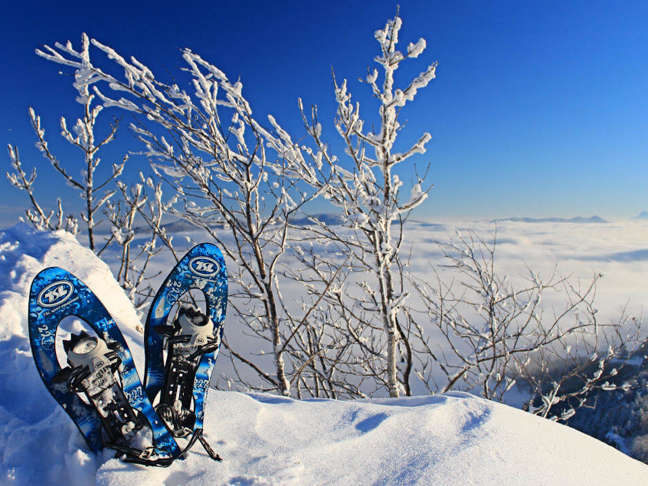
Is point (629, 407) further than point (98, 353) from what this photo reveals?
Yes

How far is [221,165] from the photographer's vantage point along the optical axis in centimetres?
334

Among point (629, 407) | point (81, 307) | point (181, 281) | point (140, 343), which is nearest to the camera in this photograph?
point (81, 307)

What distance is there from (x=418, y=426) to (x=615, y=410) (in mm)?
63190

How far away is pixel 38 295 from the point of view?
178 centimetres

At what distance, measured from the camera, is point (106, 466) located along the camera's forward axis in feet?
4.75

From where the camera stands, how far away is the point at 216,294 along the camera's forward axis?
7.64 ft

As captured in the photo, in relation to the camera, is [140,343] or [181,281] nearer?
[181,281]

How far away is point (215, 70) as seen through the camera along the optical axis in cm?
298

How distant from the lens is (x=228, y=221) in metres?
3.52

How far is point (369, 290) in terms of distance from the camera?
4403 mm

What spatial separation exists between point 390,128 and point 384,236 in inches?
34.8

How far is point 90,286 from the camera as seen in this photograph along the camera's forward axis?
2.82 meters

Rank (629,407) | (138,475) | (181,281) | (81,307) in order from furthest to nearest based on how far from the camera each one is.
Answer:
1. (629,407)
2. (181,281)
3. (81,307)
4. (138,475)

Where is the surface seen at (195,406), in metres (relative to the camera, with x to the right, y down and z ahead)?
(-0.69, 0.88, 1.91)

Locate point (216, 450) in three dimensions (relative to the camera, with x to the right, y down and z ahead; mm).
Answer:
(-524, 1001, 1733)

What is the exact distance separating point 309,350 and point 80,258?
2.89 metres

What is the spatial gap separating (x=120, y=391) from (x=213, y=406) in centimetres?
56

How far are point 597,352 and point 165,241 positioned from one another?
5.92 metres

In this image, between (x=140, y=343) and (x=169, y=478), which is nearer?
(x=169, y=478)

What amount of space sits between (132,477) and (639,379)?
57.2 meters

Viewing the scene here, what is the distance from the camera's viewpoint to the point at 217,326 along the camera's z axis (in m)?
2.31

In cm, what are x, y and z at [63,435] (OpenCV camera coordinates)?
(-121, 89, 159)
